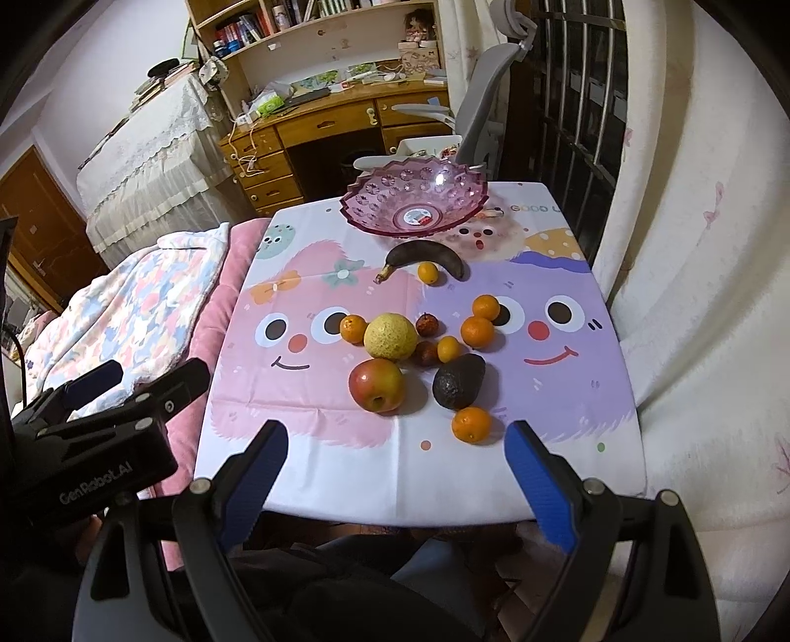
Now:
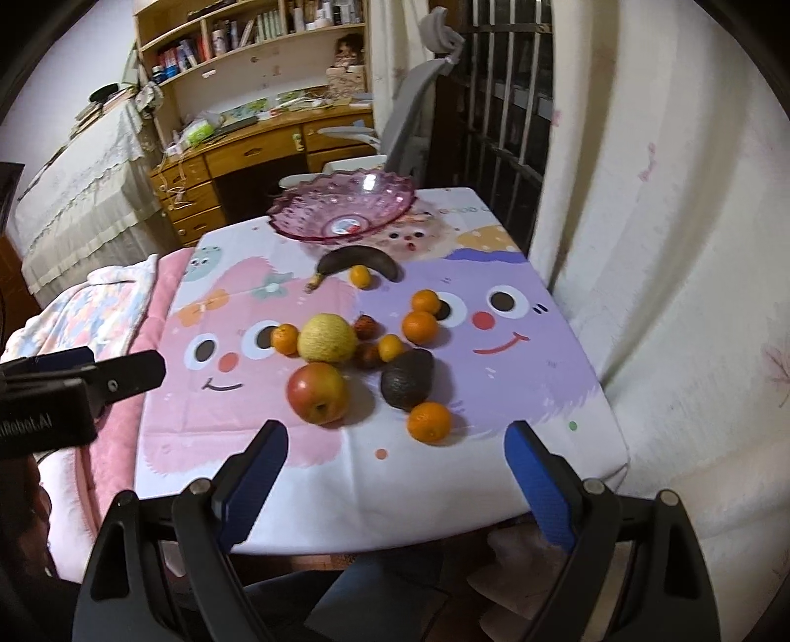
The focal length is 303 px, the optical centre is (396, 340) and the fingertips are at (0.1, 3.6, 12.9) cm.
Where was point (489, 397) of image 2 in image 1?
[531, 407]
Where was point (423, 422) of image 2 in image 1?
[465, 425]
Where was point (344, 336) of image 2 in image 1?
[406, 337]
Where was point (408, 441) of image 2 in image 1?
[451, 438]
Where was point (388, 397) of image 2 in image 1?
[438, 398]
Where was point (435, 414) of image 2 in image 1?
[477, 419]
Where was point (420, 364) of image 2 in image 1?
[472, 371]
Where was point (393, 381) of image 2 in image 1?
[444, 384]
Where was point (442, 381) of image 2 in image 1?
[489, 386]
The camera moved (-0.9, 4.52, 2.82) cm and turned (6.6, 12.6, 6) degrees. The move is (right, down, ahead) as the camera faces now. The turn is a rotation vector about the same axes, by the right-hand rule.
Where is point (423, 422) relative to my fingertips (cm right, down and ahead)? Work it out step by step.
In image 1: (465, 425)
Lens distortion: small
Corrected for the turn = (465, 425) rotated by (-6.6, -12.6, -6) degrees = (409, 457)
Disparity in y = 457 − 422 = 35 px
Pixels from centre = 457 − 340 = 117 px
Depth = (focal length × move down − pixels from centre × move ahead) / disparity = (303 × 4.52 − 117 × 2.82) / 35 = (1369.56 − 329.94) / 35 = 1039.62 / 35 = 29.7 cm
Right of the camera ≈ 2.7 cm
Down from the camera ≈ 8.3 cm
Offset = (right, down, depth) − fingertips = (2.7, 8.3, 29.7) − (0.1, 3.6, 12.9) = (2.6, 4.7, 16.8) cm
Would closing now pinch that exact spot? no
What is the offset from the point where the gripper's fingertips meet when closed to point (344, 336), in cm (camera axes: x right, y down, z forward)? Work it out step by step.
In image 1: (406, 337)
Lens distortion: small
Corrected for the turn = (406, 337) rotated by (-6.6, -12.6, -6) degrees = (340, 375)
Disparity in y = 375 − 336 = 39 px
Pixels from centre = 375 − 340 = 35 px
Depth = (focal length × move down − pixels from centre × move ahead) / disparity = (303 × 4.52 − 35 × 2.82) / 39 = (1369.56 − 98.7) / 39 = 1270.86 / 39 = 32.6 cm
Right of the camera = (x − centre x) × depth / focal length = (344 − 396) × 32.6 / 303 = -5.6 cm
Down from the camera = (y − centre y) × depth / focal length = (336 − 340) × 32.6 / 303 = -0.4 cm
Offset = (right, down, depth) − fingertips = (-5.6, -0.4, 32.6) − (0.1, 3.6, 12.9) = (-5.7, -4.0, 19.7) cm
Would closing now pinch that exact spot? no
